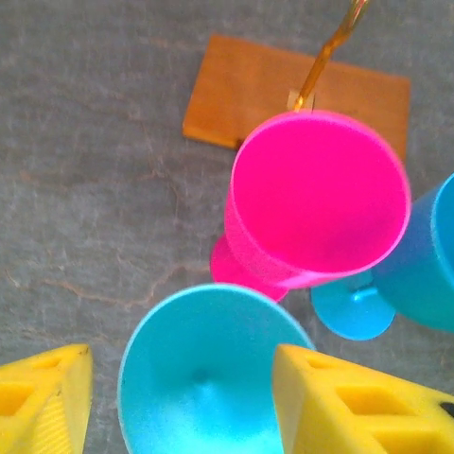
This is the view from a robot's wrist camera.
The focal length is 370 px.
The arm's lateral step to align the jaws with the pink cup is 3 inches right.
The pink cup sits 9 inches from the camera.
